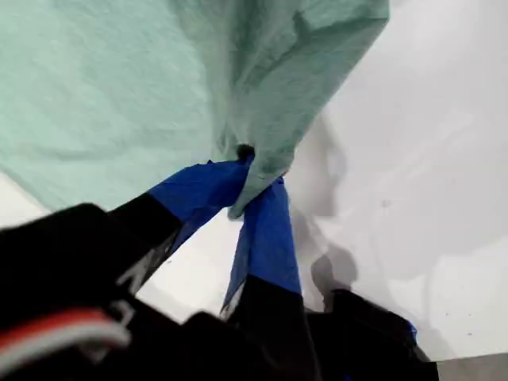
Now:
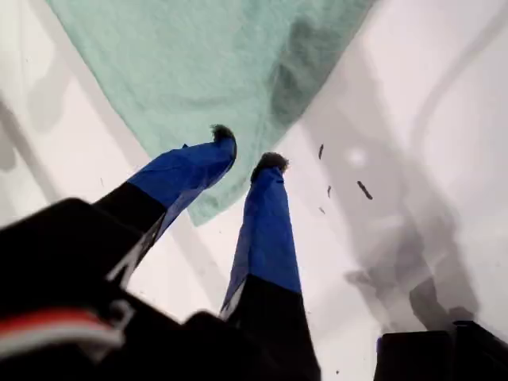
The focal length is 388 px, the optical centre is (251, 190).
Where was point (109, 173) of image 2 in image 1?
out of view
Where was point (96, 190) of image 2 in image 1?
out of view
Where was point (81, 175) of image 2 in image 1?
out of view
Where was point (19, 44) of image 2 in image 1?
out of view
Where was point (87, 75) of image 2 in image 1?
out of view
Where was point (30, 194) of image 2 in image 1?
out of view
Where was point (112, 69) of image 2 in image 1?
out of view
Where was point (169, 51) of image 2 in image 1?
out of view
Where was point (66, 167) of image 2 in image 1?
out of view
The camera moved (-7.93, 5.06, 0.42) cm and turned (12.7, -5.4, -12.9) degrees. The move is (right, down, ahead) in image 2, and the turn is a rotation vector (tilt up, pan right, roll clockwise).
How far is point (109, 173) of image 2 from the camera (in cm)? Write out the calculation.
Match in image 1: out of view, so can't triangulate
Estimated depth ≈ 38.0 cm
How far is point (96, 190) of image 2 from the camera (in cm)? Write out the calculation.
Match in image 1: out of view, so can't triangulate
Estimated depth ≈ 39.8 cm
